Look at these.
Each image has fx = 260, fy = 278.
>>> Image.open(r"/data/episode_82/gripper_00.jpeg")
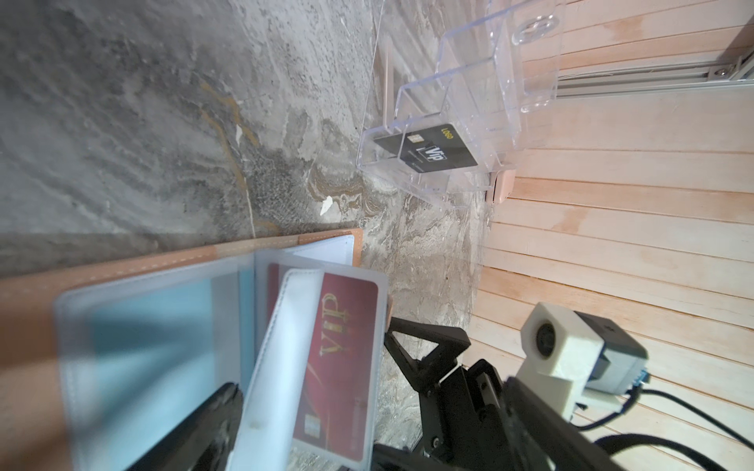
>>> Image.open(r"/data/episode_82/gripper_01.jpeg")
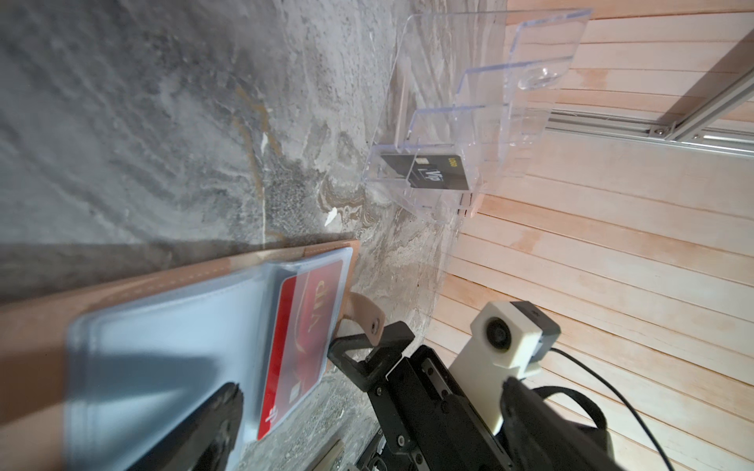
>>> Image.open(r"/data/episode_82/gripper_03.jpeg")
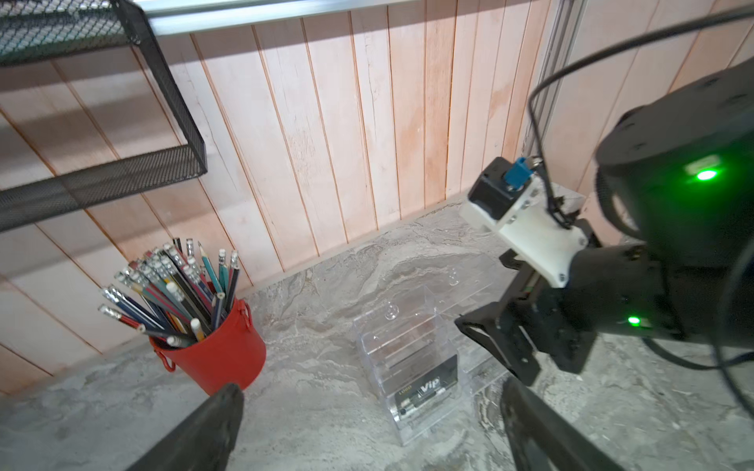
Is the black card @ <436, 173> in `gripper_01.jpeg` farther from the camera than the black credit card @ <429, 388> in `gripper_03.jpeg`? Nope.
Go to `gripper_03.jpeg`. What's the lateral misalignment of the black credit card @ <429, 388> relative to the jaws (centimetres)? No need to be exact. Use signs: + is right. 7
